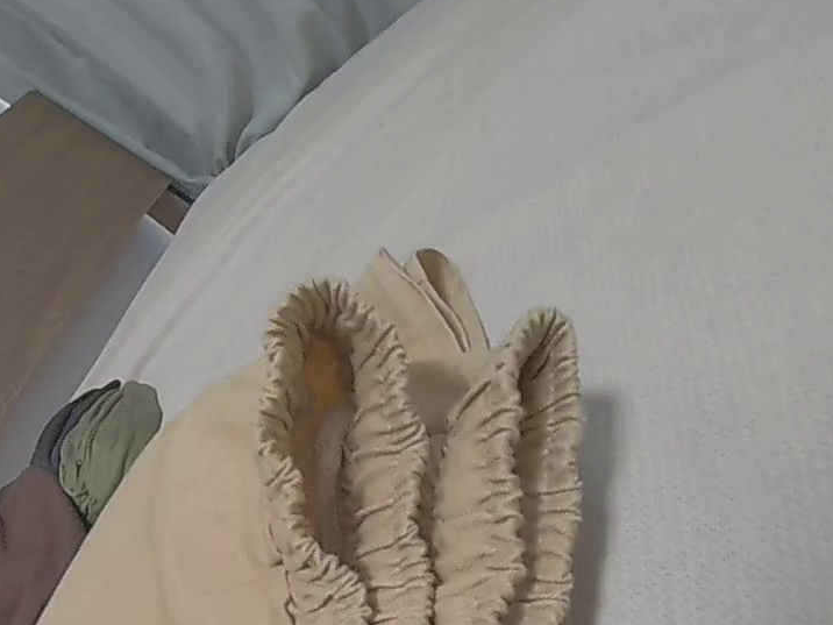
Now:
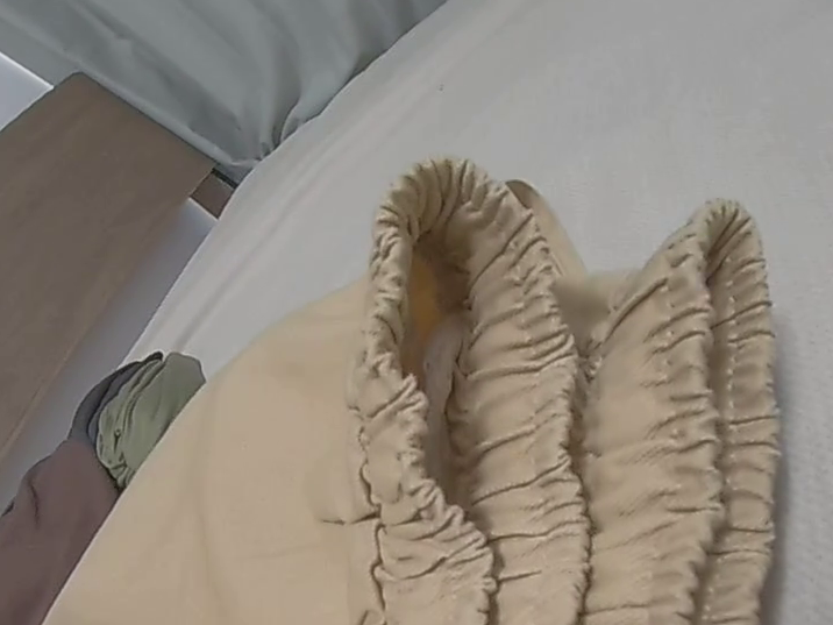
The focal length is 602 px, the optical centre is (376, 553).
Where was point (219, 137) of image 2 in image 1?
[174, 154]
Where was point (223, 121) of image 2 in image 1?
[178, 138]
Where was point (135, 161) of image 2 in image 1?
[91, 180]
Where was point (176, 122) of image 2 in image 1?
[131, 141]
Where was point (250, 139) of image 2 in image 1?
[205, 155]
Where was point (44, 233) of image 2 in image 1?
[2, 254]
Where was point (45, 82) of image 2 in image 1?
[2, 100]
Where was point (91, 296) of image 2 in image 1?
[49, 316]
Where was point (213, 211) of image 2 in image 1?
[169, 228]
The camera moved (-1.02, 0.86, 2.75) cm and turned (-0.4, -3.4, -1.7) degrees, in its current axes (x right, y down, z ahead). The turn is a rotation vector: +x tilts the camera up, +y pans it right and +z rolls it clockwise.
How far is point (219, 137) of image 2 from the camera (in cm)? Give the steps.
Same point in image 1: (174, 154)
Lens distortion: too large to triangulate
Depth ≈ 113.9 cm
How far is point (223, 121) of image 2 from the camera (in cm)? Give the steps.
Same point in image 1: (178, 138)
Lens distortion: too large to triangulate
Depth ≈ 110.2 cm
